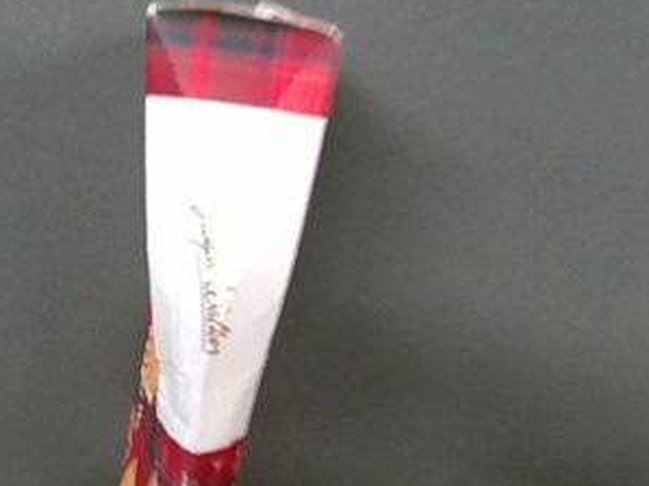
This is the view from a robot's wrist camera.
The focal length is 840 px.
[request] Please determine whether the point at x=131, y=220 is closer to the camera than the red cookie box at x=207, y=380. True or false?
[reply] False.
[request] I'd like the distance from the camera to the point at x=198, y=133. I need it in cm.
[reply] Approx. 15.8 centimeters.
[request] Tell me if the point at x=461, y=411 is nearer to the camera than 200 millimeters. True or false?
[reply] False.
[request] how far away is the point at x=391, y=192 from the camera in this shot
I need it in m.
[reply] Approx. 0.278 meters.
